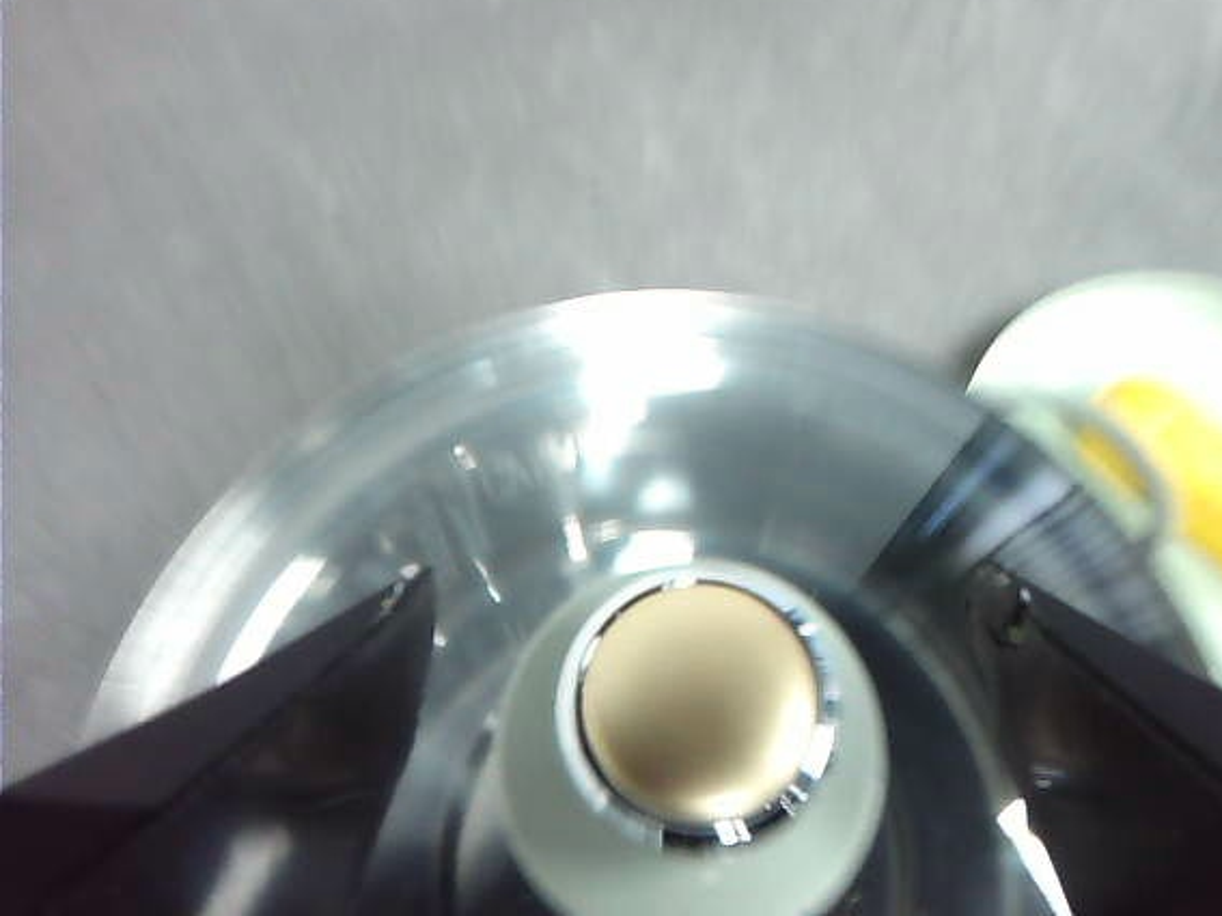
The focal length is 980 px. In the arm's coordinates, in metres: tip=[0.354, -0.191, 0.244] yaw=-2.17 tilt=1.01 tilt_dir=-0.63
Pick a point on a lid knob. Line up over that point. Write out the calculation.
Lid knob: pixel (701, 705)
Spot straight below the gripper: (697, 686)
Gap right in the picture ≈ 0.001 m
Gap up in the picture ≈ -0.003 m
Picture right, in the arm's axes = (cos(yaw), sin(yaw)) = (cos(-2.17), sin(-2.17)) = (-0.564, -0.826)
Picture up, in the arm's axes = (-sin(yaw), cos(yaw)) = (0.826, -0.564)
Move = gap right * picture right + gap up * picture up = 0.001 * (-0.564, -0.826) + (-0.003) * (0.826, -0.564) = (-0.003, 0.001) m
Goal = tip + move = (0.354, -0.191) + (-0.003, 0.001) = (0.351, -0.190) m
Distance to move = sqrt((-0.003)^2 + 0.001^2) = 0.003 m
Lined up already (within 0.02 m)? 0.003 < 0.02, so yes
